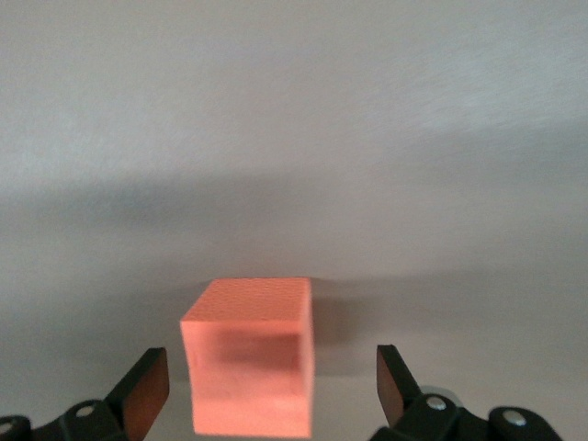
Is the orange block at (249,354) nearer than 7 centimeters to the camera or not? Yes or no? No
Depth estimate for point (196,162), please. 20.4 centimeters
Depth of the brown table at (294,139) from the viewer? 19.7 centimeters
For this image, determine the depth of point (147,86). 19.8 centimeters
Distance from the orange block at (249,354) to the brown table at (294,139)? 11.3 centimeters
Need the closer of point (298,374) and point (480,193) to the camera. Point (298,374)
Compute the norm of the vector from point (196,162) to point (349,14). 11.5 centimeters
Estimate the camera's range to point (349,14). 18.4 centimeters
